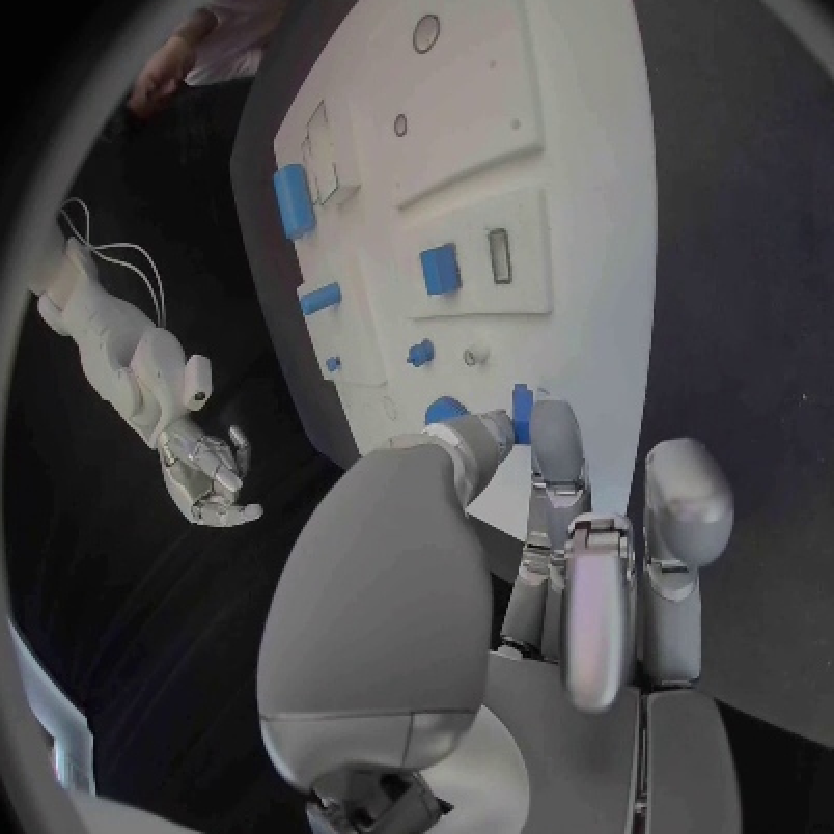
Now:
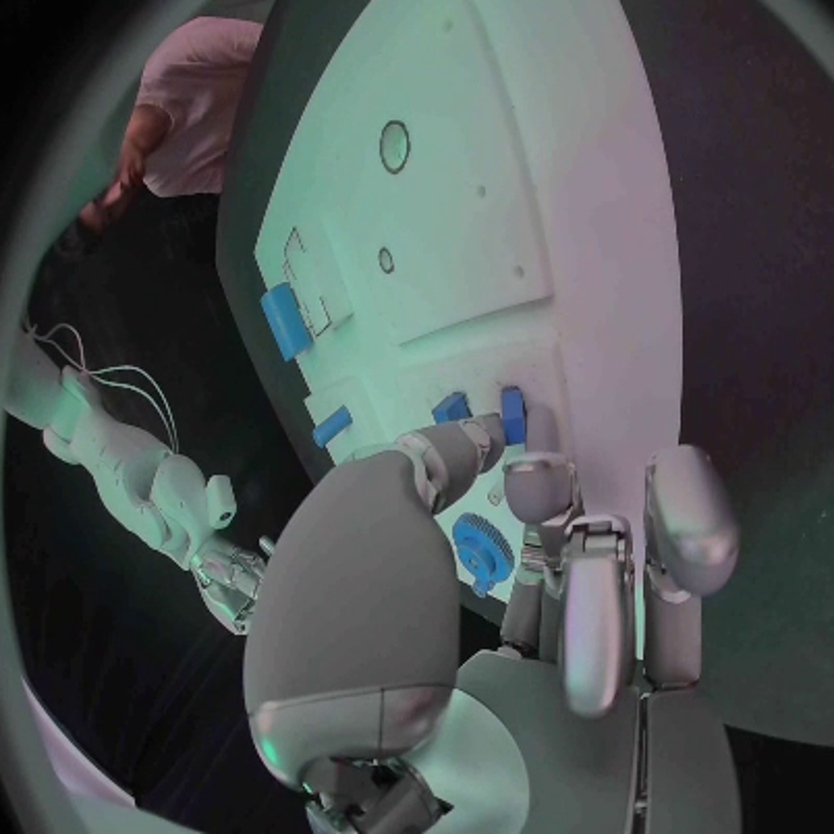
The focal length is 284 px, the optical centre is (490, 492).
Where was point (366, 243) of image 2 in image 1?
[385, 112]
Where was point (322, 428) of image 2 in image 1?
[307, 298]
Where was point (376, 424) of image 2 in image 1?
[364, 299]
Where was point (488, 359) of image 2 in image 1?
[479, 207]
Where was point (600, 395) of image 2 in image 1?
[580, 241]
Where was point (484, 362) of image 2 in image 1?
[475, 209]
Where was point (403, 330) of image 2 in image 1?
[405, 189]
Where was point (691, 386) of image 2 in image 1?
[667, 237]
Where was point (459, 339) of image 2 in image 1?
[456, 195]
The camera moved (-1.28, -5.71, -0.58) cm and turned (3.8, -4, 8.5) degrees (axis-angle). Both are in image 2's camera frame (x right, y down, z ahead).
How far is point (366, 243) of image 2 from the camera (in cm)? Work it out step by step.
In image 1: (385, 112)
Lens distortion: too large to triangulate
Estimated depth ≈ 13.3 cm
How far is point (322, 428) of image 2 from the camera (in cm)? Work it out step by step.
In image 1: (307, 298)
Lens distortion: too large to triangulate
Estimated depth ≈ 22.2 cm
